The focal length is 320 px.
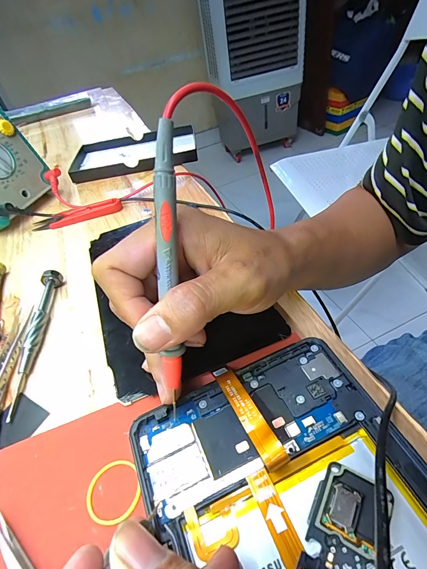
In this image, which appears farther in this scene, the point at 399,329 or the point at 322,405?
the point at 399,329

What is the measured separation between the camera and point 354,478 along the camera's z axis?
0.14 metres

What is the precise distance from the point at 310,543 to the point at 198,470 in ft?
0.18

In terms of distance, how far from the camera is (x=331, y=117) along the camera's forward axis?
7.216 ft

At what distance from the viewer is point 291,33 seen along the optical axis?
172.9 cm

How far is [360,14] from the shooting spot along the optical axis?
1860mm

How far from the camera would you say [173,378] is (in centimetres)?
16.7

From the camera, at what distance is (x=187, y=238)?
0.16 m

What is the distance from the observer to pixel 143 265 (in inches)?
6.06

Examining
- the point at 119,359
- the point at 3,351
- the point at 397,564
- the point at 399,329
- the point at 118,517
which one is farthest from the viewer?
the point at 399,329

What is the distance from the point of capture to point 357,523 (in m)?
0.13

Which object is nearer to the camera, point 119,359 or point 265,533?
point 265,533

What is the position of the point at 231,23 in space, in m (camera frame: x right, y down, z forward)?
(0.088, -1.299, 1.577)

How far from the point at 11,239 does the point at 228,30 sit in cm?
176.4

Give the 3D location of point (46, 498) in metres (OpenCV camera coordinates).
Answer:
(-0.086, 0.110, 0.162)

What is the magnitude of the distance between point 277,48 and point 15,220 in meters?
1.92

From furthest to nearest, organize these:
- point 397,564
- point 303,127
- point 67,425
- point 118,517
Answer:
1. point 303,127
2. point 67,425
3. point 118,517
4. point 397,564

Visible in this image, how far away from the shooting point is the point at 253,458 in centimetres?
15.6

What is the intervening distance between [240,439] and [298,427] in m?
0.03

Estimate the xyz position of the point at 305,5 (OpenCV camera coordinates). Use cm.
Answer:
(49.9, -151.3, 171.6)

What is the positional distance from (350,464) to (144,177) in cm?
38.9

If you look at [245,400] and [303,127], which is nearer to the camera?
[245,400]

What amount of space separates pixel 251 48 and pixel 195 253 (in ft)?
6.48
